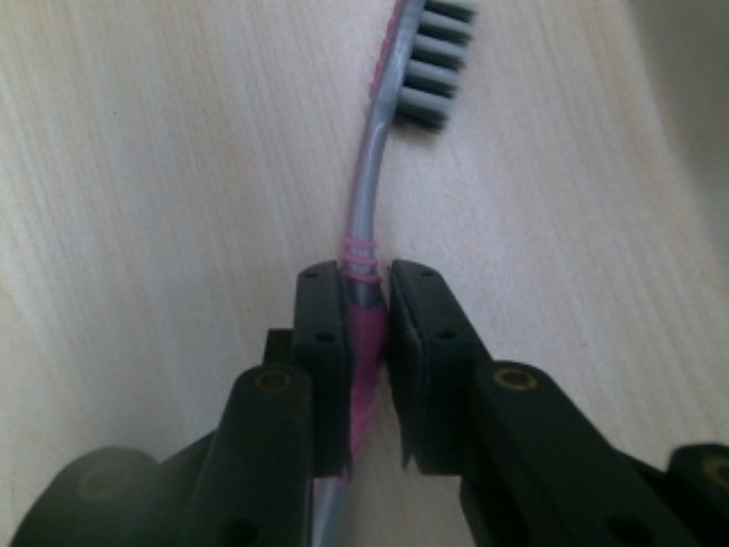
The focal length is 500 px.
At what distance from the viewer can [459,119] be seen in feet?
0.375

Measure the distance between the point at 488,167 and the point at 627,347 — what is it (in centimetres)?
5.1

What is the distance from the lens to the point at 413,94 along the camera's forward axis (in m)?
0.110

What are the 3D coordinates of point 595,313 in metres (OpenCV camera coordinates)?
(0.051, 0.009, 0.115)

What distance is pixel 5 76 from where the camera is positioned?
0.358ft

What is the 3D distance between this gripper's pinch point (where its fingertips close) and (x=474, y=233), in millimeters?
30

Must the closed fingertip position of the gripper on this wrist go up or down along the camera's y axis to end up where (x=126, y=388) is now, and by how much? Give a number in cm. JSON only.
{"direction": "down", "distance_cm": 2.1}

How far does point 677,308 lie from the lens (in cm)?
11.6

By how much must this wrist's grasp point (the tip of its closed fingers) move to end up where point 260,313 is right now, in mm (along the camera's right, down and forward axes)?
(-23, 3, 0)

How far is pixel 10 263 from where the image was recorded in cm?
10.9

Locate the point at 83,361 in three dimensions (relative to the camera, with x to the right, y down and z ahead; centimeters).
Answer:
(-6.6, 2.1, 11.0)

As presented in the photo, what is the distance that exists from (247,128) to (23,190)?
0.180 feet

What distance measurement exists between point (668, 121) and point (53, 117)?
0.141 m

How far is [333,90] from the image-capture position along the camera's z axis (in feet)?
0.371

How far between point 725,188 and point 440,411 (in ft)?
0.290

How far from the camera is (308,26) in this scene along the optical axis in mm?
113

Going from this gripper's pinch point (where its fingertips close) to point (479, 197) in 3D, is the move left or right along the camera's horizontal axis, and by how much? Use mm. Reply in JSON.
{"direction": "right", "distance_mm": 27}

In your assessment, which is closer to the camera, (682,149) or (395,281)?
(395,281)

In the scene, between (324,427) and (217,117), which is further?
(217,117)

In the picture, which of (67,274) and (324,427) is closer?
(324,427)

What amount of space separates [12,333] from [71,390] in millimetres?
20

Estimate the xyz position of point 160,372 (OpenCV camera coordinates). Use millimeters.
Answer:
(-47, 23, 111)

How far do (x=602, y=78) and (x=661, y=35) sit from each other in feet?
0.052

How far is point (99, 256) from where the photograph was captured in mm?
111

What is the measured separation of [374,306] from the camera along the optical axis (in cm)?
9.3
